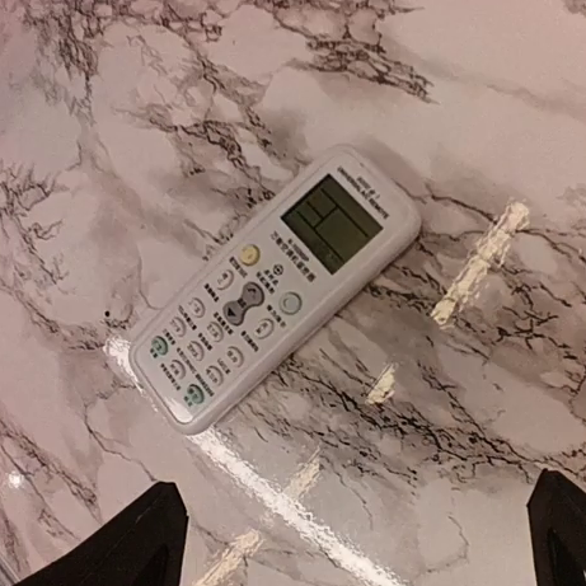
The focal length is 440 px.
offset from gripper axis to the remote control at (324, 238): 11 millimetres left, 32 millimetres up.
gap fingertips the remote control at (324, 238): 97 millimetres.
